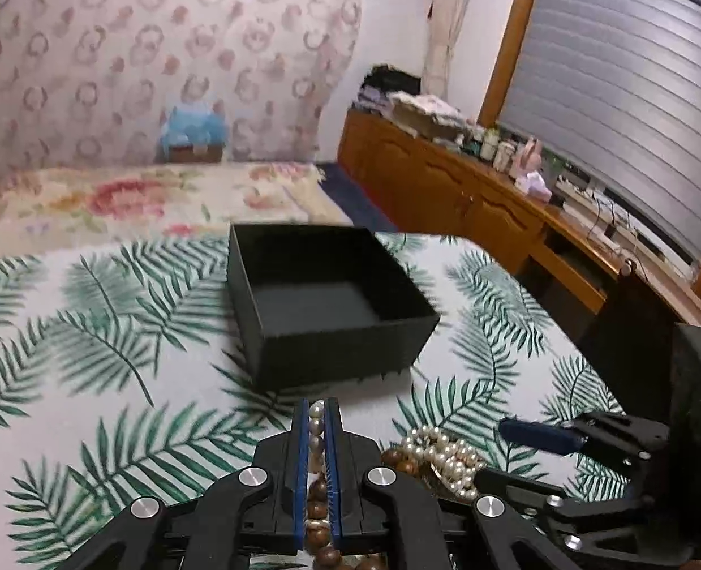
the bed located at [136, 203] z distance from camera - 91.8 centimetres
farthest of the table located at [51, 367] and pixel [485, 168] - pixel [485, 168]
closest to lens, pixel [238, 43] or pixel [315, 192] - pixel [315, 192]
